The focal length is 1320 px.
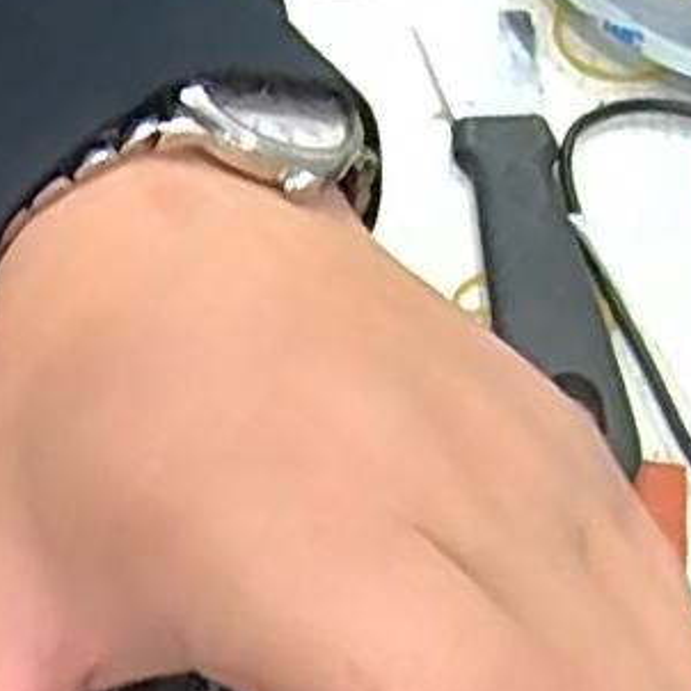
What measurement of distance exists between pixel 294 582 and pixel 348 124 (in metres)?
0.105

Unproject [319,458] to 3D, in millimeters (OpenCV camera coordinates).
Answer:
(-3, 14, 162)

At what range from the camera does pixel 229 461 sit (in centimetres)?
16.1

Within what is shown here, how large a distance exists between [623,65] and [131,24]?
7.38 inches

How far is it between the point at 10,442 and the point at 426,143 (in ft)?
0.661

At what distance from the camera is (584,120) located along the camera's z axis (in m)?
0.360

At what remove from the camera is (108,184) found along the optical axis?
21.1cm

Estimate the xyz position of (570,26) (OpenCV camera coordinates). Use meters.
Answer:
(0.067, -0.095, 0.383)

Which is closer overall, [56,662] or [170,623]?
[170,623]

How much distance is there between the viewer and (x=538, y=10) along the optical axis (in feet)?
1.267

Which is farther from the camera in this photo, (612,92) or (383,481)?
(612,92)

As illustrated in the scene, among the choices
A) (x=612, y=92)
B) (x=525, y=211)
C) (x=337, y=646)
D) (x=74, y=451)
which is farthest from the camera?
(x=612, y=92)

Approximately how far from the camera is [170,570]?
0.523 feet

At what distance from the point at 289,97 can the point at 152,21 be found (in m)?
0.028

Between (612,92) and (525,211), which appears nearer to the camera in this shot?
(525,211)

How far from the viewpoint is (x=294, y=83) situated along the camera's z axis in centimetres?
22.9

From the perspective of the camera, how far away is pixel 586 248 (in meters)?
0.328

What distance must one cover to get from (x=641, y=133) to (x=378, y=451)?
0.226 metres

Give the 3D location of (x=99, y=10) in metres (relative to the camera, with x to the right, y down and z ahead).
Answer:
(-0.044, -0.060, 0.233)

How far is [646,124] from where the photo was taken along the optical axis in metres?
0.365

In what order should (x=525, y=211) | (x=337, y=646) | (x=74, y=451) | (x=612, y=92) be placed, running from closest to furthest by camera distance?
(x=337, y=646) < (x=74, y=451) < (x=525, y=211) < (x=612, y=92)

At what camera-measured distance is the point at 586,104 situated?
1.209ft
